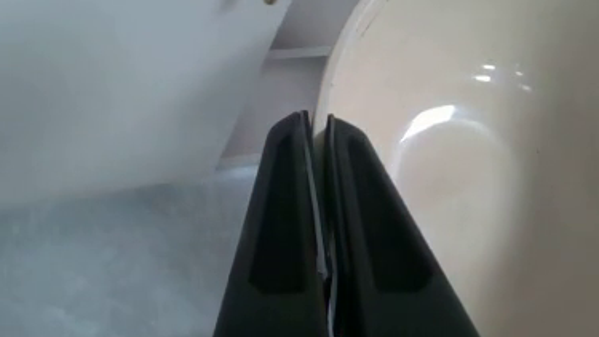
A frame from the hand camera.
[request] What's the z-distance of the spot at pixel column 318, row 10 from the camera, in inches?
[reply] 23.0 in.
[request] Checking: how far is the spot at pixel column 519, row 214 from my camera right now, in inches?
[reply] 7.3 in.
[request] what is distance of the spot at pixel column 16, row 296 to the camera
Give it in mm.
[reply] 714 mm.
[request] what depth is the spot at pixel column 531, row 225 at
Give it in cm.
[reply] 18.4 cm.
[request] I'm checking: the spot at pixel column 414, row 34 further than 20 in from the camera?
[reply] No.
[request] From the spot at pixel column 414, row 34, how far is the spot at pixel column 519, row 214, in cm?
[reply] 7.6 cm.
